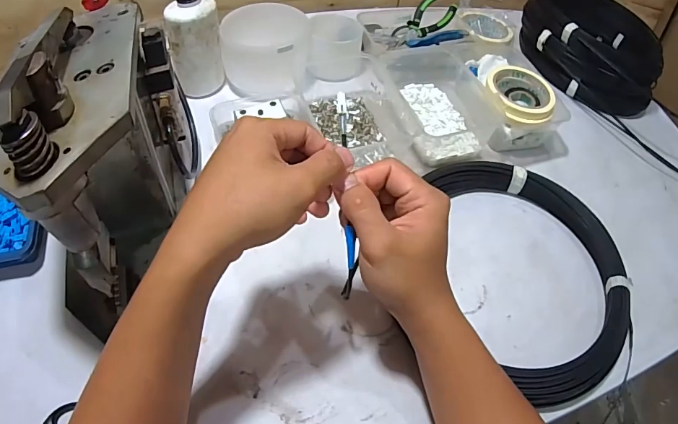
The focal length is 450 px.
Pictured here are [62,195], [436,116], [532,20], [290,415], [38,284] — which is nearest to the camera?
[62,195]

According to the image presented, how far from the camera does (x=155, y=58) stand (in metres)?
0.407

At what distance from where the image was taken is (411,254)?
29.9 centimetres

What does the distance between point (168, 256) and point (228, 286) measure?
0.202 meters

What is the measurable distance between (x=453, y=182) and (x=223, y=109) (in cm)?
30.1

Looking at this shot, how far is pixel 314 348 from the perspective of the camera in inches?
15.89

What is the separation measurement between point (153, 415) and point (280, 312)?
0.194m

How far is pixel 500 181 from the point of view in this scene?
528mm

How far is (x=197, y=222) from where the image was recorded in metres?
0.246

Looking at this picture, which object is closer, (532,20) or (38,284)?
(38,284)

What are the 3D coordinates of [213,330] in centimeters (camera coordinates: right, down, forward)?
(-12.2, 11.3, 40.7)

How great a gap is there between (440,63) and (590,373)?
0.460 m

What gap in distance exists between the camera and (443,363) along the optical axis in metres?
0.312

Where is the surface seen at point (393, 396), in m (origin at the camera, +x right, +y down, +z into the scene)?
(0.050, 0.166, 0.376)

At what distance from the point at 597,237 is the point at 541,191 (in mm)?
91

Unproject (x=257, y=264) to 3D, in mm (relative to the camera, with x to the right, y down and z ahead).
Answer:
(-85, 54, 457)

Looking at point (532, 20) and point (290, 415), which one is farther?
point (532, 20)

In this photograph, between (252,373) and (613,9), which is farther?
(613,9)

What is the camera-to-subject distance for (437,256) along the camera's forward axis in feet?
1.038

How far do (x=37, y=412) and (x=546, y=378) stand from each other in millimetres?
497

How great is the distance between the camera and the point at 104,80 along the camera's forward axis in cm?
28.9

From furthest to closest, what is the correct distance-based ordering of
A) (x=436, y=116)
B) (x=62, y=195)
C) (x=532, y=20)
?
1. (x=532, y=20)
2. (x=436, y=116)
3. (x=62, y=195)

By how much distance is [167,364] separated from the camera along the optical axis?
0.815ft
